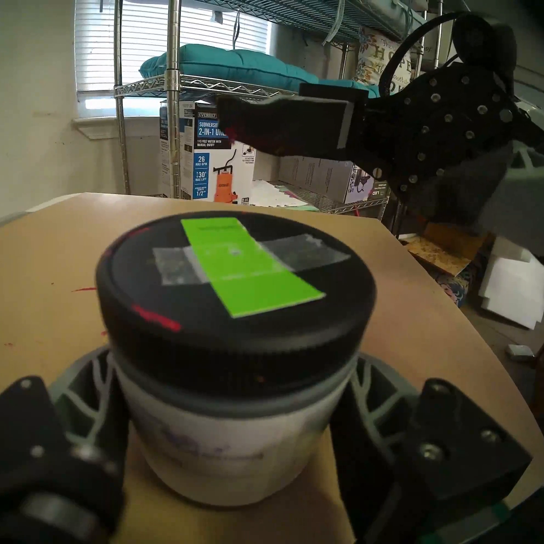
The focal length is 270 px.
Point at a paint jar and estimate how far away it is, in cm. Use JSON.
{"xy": [235, 316], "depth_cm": 5.3}
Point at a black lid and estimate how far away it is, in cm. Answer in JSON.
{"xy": [177, 333], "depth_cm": 4.8}
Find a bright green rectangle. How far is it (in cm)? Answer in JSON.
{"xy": [250, 282], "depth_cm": 6.3}
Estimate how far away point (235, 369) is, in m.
0.05
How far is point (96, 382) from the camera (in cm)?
7.6
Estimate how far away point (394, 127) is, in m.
0.13
